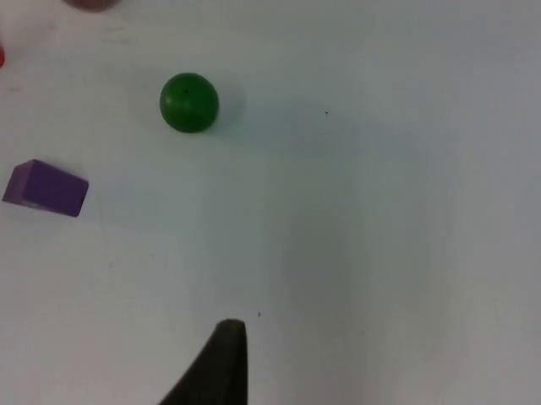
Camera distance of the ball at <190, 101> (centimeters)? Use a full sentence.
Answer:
Measured from the camera, the ball at <190, 101> is 37.9 cm away.
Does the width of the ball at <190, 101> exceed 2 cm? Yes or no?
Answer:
yes
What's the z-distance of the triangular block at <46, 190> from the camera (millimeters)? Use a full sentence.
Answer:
The triangular block at <46, 190> appears at a camera distance of 369 mm.
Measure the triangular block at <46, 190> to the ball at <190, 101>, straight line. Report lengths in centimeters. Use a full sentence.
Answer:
Taking depth into account, the triangular block at <46, 190> and the ball at <190, 101> are 12.0 cm apart.
